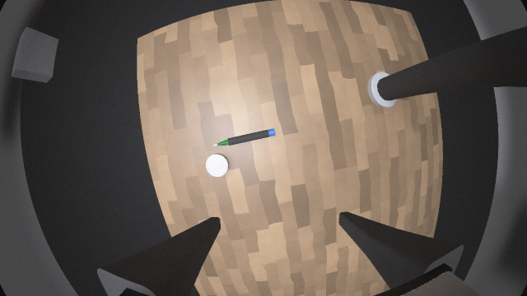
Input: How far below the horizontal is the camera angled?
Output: 85 degrees.
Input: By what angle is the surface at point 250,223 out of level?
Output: 0 degrees.
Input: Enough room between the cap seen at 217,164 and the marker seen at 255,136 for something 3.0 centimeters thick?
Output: No.
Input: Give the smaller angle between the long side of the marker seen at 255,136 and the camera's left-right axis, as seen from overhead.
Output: 12 degrees.
